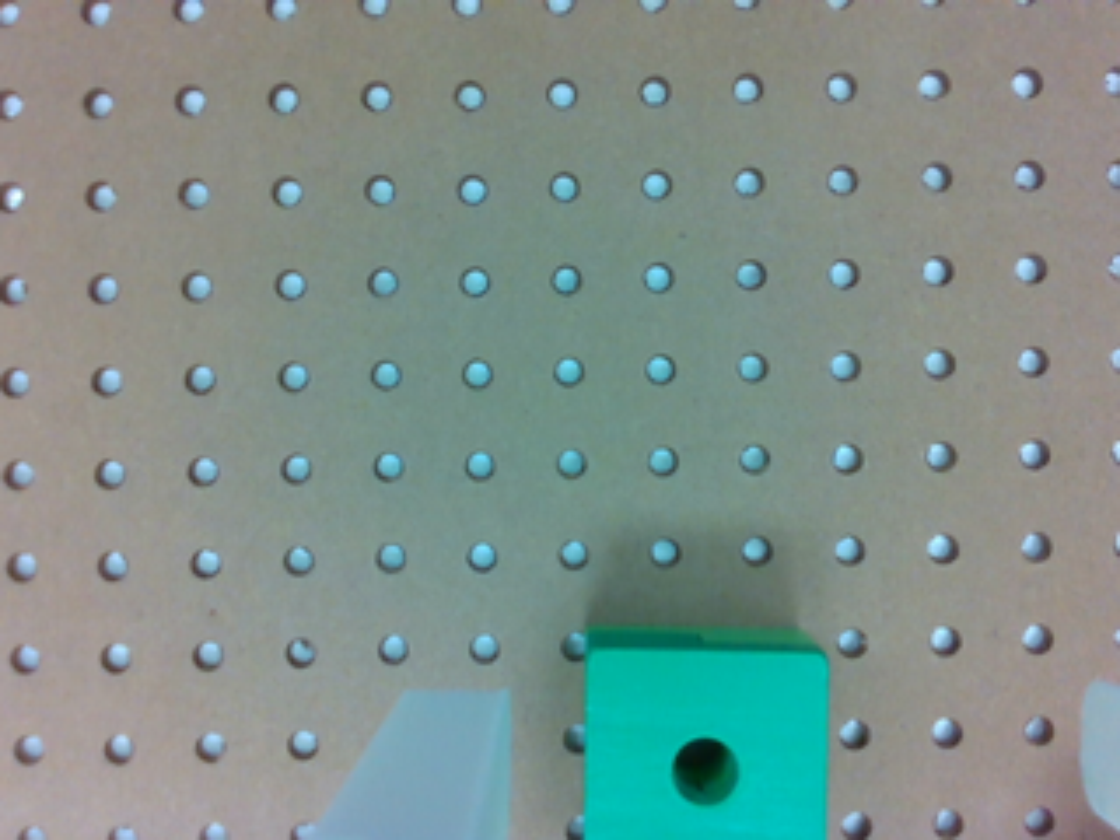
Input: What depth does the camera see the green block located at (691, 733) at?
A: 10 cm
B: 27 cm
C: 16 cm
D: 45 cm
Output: B
